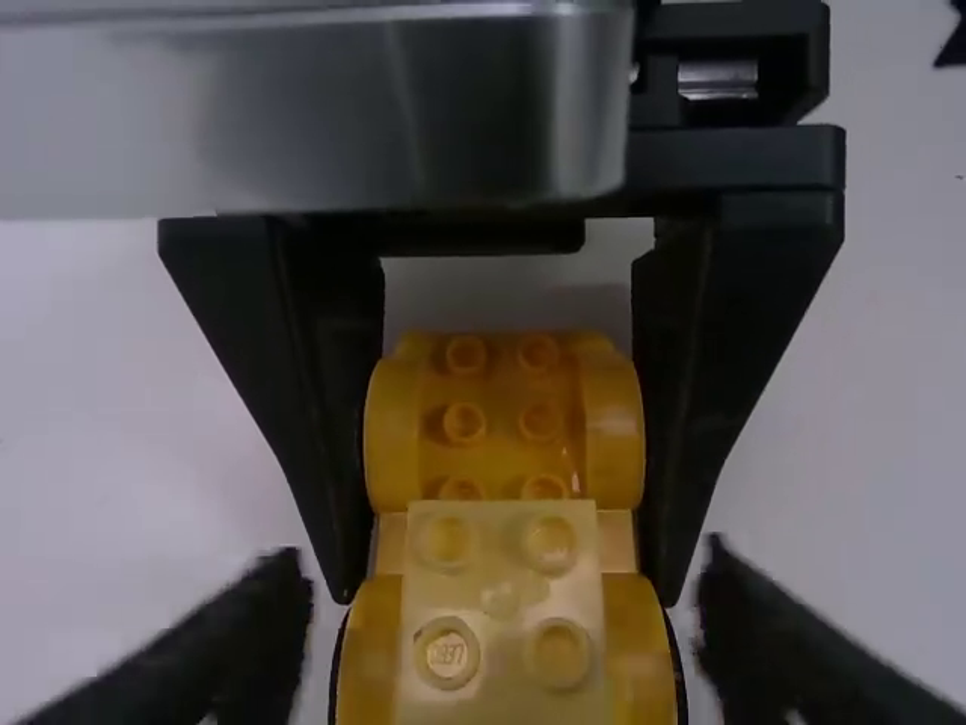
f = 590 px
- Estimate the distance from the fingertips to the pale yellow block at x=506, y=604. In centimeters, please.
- From the fingertips, the distance to the pale yellow block at x=506, y=604 comes to 0.4 centimeters.
